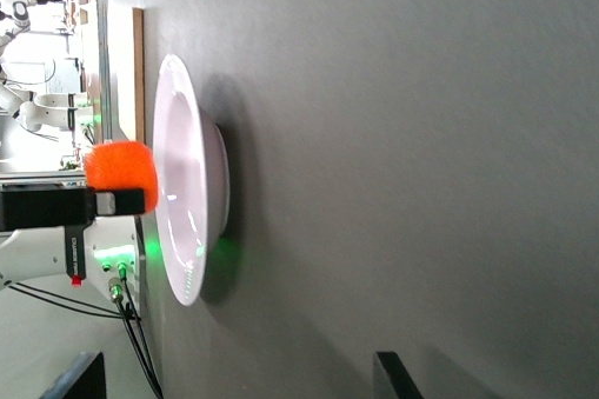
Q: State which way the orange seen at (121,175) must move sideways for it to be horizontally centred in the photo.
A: right
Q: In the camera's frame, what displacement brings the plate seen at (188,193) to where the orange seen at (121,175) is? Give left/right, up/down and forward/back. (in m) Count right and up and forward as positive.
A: -0.042, 0.012, -0.073
